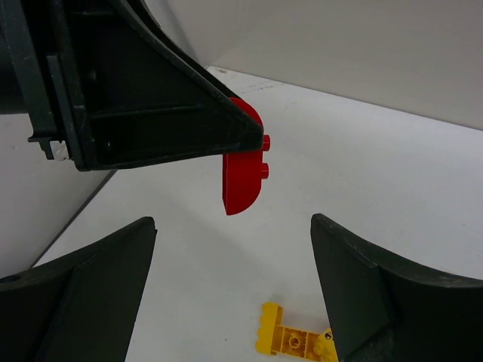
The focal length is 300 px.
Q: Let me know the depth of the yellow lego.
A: About 0.385 m.
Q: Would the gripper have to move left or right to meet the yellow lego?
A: Right.
